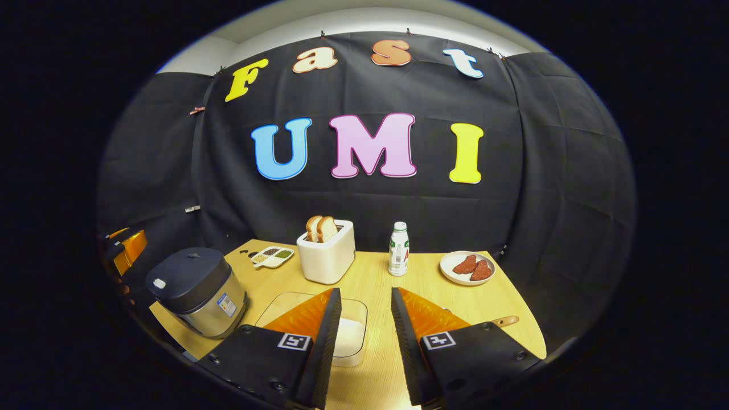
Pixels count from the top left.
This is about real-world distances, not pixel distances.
The distance from pixel [321, 114] to pixel [229, 166] is 557 mm.
Looking through the camera, pixel [229, 166] is about 732 mm away.
Out of pixel [449, 269] and pixel [488, 155], the one further from the camera is pixel [488, 155].
The estimated depth of pixel [321, 114] from the camera is 695 mm.
Taking depth into account, pixel [488, 155] and pixel [270, 212] are 1093 mm apart.
The camera is separated from pixel [270, 212] by 819 mm.
From the lens, pixel [454, 157] is about 701 mm away.
The depth of pixel [466, 96] is 616 mm.
